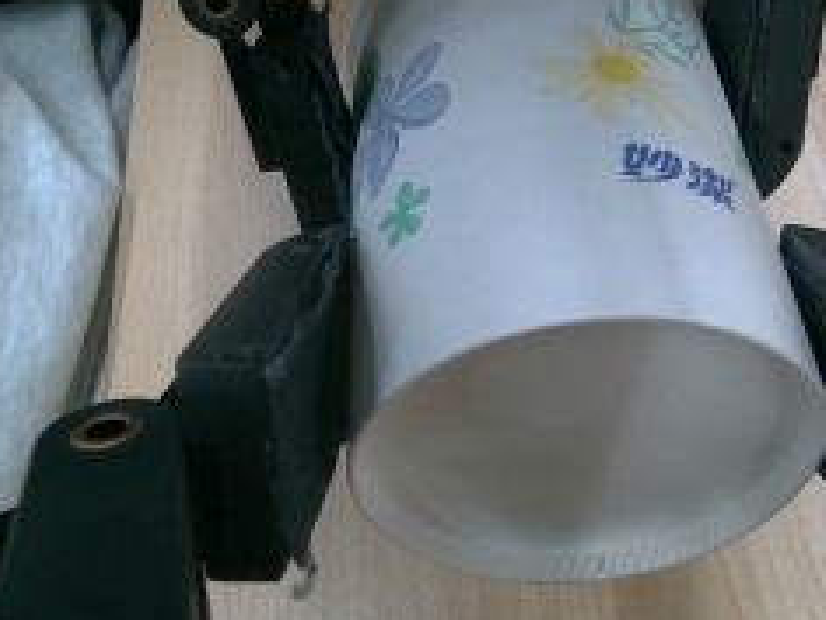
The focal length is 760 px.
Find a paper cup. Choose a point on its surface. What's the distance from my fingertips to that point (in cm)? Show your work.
Where the fingertips would meet: at (562, 285), depth: about 11.2 cm
Paper cup: at (593, 404), depth: about 7.2 cm
Ahead = object depth - fingertip depth = 7.2 - 11.2 = -4.0 cm
Right of the fingertips: about 0.0 cm
Down from the fingertips: about 0.9 cm
Straight-line distance = sqrt(ahead^2 + right^2 + down^2) = sqrt((-4.0)^2 + 0.0^2 + 0.9^2) = 4.1 cm
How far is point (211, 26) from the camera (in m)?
0.10
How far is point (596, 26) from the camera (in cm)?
8.8
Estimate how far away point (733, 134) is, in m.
0.09
